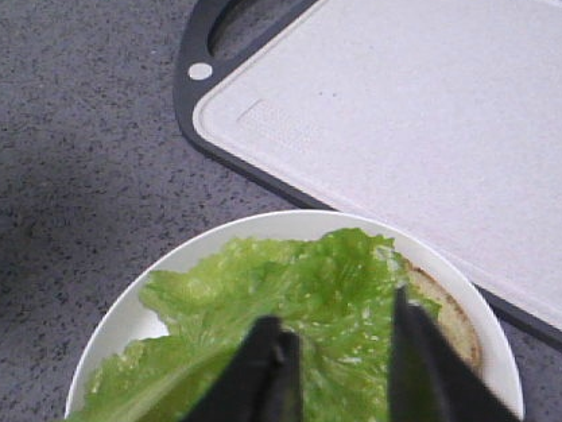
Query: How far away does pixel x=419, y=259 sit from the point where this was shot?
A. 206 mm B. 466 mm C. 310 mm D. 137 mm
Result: C.
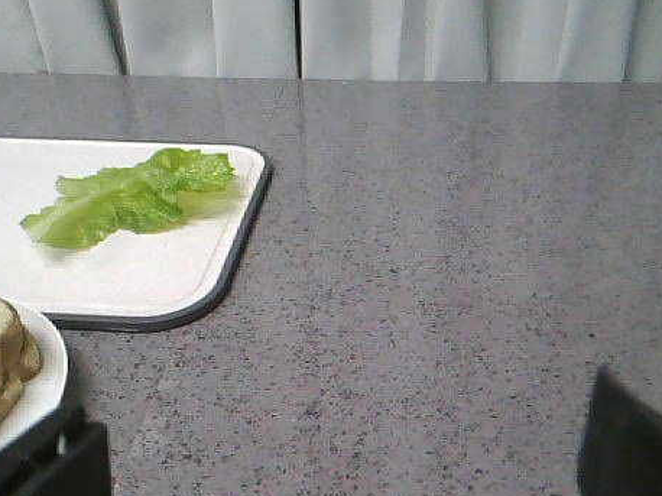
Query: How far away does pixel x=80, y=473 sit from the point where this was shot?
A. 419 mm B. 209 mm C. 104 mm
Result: C.
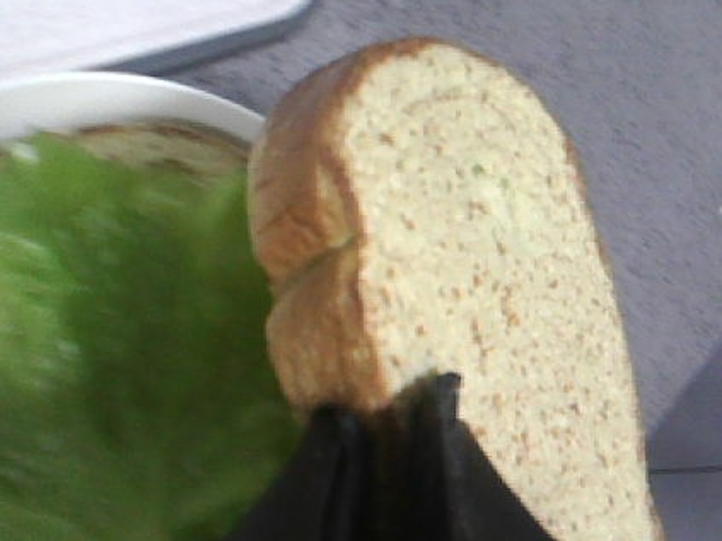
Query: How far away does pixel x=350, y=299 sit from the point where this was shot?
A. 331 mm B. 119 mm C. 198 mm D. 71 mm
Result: B.
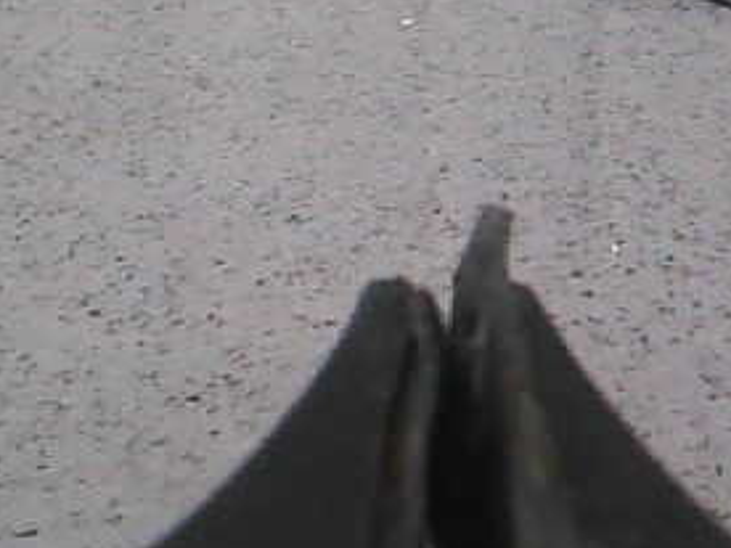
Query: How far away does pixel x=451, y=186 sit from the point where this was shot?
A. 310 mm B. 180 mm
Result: A.
